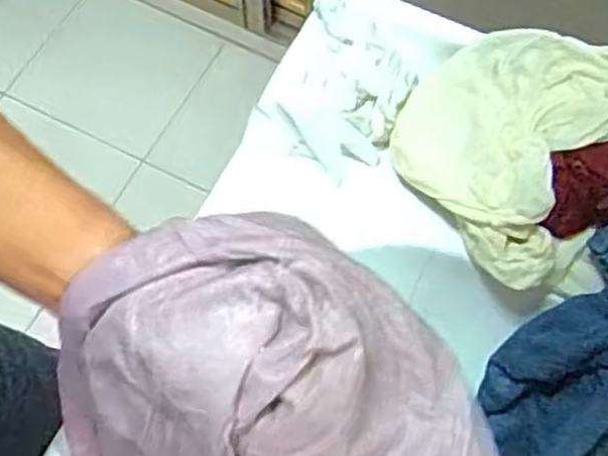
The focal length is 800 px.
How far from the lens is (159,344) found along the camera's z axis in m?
0.315

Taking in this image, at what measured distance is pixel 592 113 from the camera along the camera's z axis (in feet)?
1.657

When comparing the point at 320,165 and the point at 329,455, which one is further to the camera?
the point at 320,165

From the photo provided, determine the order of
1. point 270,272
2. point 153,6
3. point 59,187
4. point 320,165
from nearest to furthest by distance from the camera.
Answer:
point 270,272
point 59,187
point 320,165
point 153,6

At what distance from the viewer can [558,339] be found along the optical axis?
52.4 cm

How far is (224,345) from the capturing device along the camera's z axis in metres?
0.310

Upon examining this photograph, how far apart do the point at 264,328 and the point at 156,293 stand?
4.6 cm

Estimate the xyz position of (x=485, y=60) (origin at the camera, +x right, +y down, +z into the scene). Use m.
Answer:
(0.123, -0.114, 0.535)

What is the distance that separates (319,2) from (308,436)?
343 mm

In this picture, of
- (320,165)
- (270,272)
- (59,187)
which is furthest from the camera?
(320,165)

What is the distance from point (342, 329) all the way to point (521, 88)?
29.0 centimetres

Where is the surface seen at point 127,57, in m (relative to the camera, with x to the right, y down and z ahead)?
(-0.360, -0.349, 1.644)

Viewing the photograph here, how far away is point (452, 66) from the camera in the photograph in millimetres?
548

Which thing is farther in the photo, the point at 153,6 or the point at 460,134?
the point at 153,6

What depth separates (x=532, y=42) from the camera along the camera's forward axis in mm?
521

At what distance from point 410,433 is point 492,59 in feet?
0.957

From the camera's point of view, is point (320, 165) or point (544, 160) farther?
point (320, 165)

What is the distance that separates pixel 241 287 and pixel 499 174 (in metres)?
0.260

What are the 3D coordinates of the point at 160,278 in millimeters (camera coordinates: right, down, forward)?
(-57, 20, 321)

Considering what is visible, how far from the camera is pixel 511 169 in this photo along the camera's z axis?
51.3 cm

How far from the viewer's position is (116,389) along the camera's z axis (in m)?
0.351

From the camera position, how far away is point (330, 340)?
30.6 cm

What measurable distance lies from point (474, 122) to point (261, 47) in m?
1.098
